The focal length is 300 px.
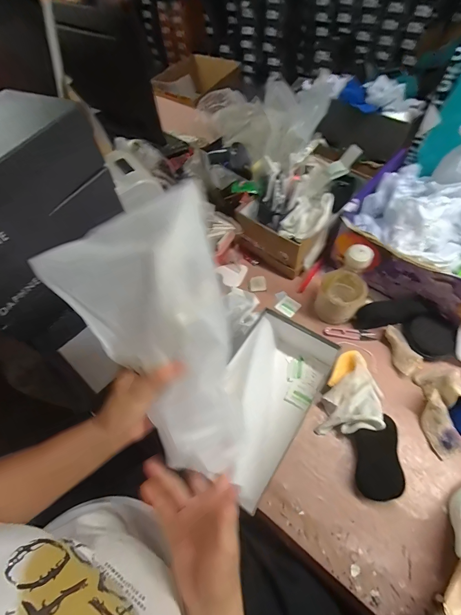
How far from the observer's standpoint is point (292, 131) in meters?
0.644

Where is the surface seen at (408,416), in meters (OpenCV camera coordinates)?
(0.320, 0.196, 0.536)

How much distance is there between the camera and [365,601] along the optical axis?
1.353ft

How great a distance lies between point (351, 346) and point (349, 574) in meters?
0.362

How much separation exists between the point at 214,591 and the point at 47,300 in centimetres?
45.3

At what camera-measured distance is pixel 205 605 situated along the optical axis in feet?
0.902

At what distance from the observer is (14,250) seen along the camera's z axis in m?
0.420

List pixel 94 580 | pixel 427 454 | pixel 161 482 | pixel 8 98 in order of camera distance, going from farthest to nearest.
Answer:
pixel 427 454 → pixel 8 98 → pixel 161 482 → pixel 94 580

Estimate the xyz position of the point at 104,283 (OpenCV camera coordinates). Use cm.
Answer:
(-13.1, -2.5, 31.0)

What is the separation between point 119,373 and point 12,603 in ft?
0.627

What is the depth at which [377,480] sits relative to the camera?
483 mm

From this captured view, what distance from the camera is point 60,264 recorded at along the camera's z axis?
307 mm

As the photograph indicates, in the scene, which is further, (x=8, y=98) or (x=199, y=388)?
(x=8, y=98)

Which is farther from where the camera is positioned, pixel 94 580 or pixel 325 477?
pixel 325 477

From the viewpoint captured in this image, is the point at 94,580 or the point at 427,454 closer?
the point at 94,580

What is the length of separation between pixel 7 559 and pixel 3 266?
1.135ft

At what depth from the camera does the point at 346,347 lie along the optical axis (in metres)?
0.613

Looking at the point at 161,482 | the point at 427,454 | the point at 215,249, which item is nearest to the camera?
the point at 161,482

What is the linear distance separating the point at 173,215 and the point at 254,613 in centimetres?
54.5

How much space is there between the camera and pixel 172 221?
1.068 ft

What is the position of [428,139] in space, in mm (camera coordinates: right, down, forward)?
(439, -374, 663)

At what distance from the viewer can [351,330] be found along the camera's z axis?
62.9cm

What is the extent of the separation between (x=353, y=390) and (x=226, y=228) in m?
0.435
